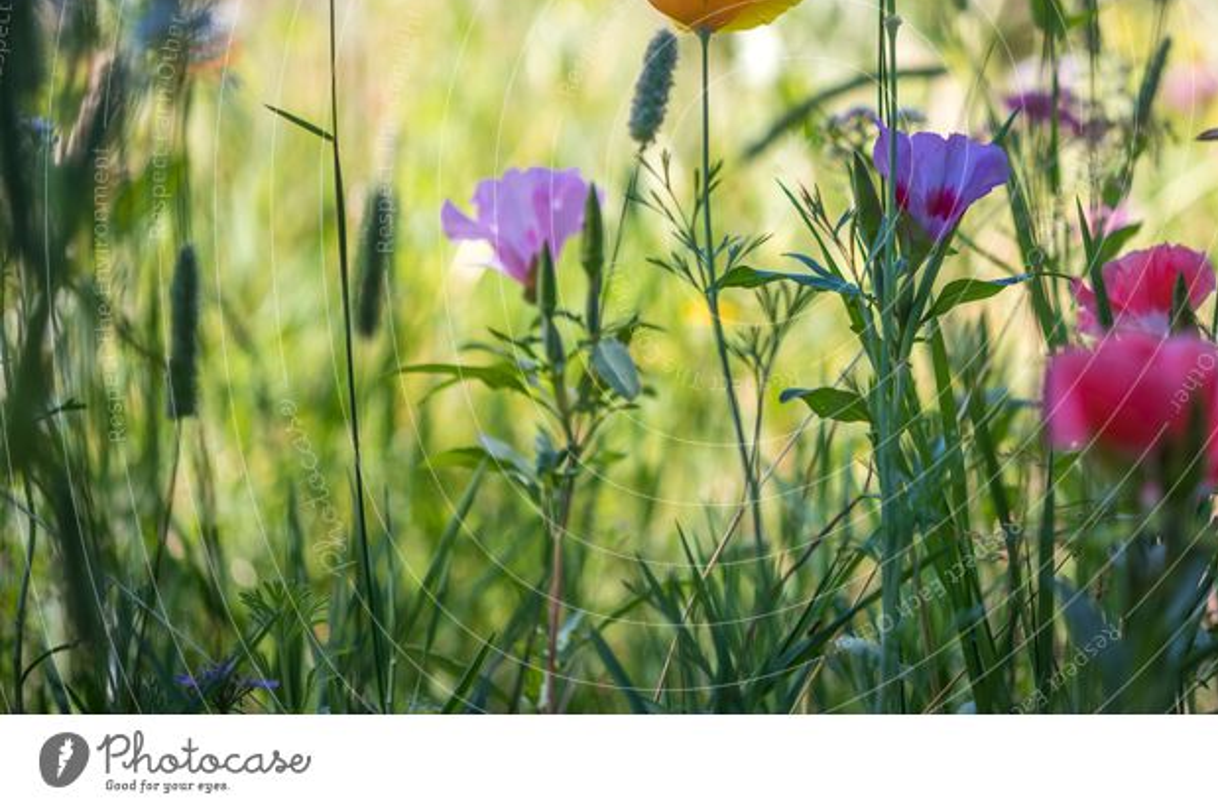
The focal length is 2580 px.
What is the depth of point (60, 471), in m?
0.761
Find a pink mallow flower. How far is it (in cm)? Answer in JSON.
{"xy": [1150, 400], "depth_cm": 60.4}
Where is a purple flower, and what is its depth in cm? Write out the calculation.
Position in the image: (522, 217)
Edges: (449, 239), (589, 193)
Apparent span = √((589 - 449)² + (239 - 193)²) = 147 px
True span ≈ 4.4 cm
Distance = focal length × true span / apparent span = 2580 × 4.4 / 147 = 77.2 cm
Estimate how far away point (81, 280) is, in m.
0.804
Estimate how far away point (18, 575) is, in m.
0.812
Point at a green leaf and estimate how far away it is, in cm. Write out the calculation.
Position in the image: (774, 276)
Edges: (721, 276), (856, 286)
Apparent span = √((856 - 721)² + (286 - 276)²) = 135 px
True span ≈ 3.6 cm
Distance = focal length × true span / apparent span = 2580 × 3.6 / 135 = 68.8 cm
